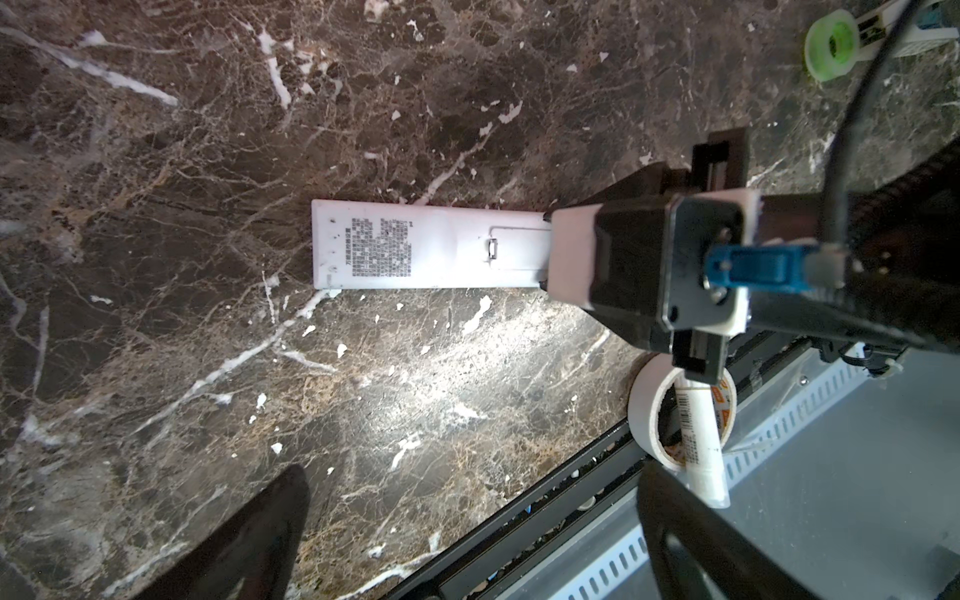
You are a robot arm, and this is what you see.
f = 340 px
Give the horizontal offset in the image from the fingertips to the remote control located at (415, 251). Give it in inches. Something like 1.2 inches left.
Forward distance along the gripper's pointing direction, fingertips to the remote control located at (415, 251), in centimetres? Still 13.5 centimetres.
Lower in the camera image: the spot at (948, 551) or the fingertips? The spot at (948, 551) is lower in the camera image.
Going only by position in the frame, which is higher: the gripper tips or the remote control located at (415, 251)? In the frame, the remote control located at (415, 251) appears higher than the gripper tips.
